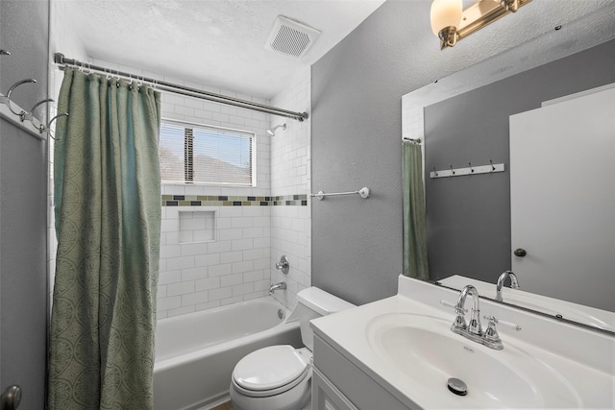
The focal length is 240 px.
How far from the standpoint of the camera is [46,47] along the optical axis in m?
1.17

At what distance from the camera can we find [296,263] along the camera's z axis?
223 centimetres

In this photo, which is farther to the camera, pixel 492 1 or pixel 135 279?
pixel 135 279

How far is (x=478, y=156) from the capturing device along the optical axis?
3.22ft

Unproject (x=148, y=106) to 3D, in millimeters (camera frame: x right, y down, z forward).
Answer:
(-941, -586, 1447)

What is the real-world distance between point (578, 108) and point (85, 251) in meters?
2.06

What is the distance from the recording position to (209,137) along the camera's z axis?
2.45 metres

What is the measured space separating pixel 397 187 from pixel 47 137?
1736mm

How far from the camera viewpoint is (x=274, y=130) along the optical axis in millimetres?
2383

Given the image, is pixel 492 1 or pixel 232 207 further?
pixel 232 207

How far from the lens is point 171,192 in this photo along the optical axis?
7.21ft

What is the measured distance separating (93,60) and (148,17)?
2.69 feet

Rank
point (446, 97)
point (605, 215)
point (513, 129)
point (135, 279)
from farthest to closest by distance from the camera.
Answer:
1. point (135, 279)
2. point (446, 97)
3. point (513, 129)
4. point (605, 215)

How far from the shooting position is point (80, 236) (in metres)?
1.21

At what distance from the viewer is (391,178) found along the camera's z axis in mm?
1349

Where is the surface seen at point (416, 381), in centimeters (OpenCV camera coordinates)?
(28, 46, 63)

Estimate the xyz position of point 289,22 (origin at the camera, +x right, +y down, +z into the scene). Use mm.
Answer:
(-110, -1129, 1513)

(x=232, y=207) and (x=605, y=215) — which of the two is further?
(x=232, y=207)

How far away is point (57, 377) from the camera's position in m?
1.10

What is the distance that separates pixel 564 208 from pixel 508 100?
1.39 feet

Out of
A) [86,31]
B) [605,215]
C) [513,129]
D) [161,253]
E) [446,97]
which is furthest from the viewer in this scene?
[161,253]

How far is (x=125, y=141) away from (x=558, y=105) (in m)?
1.90

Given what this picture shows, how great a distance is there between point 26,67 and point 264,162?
1822 mm
